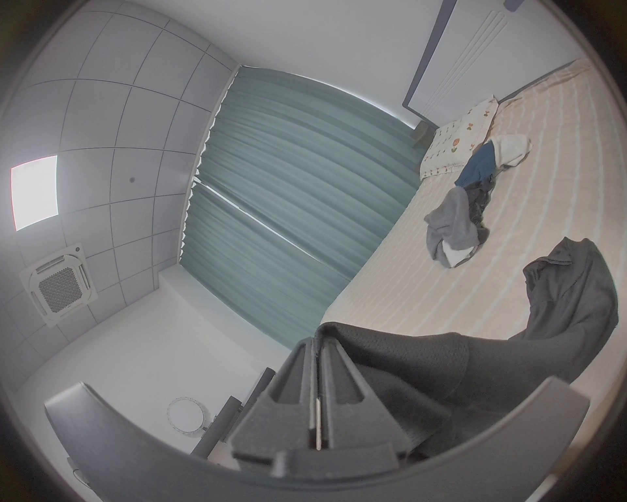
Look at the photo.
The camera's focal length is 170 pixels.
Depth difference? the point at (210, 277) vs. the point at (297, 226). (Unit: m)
Approximately 0.66 m
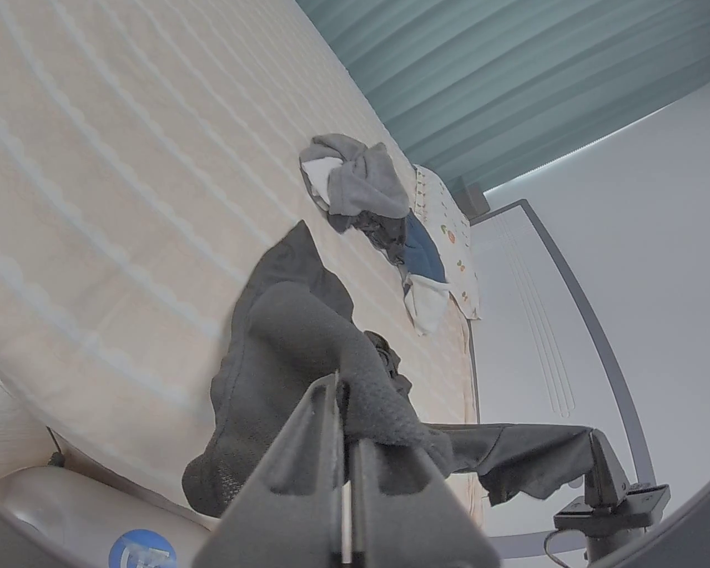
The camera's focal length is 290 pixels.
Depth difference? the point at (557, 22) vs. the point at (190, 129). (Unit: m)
Approximately 0.61 m
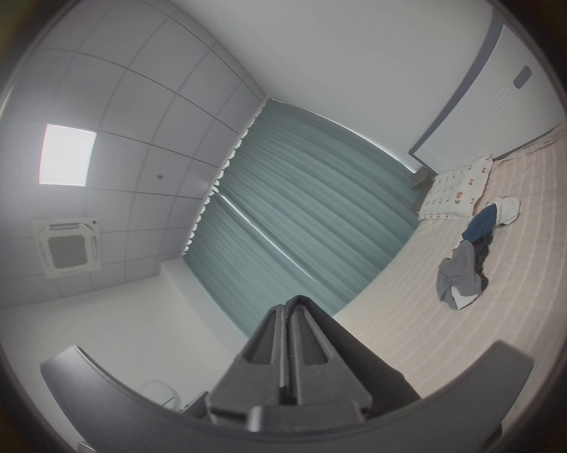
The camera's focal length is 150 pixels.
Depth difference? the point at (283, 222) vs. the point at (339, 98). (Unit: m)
Approximately 0.81 m
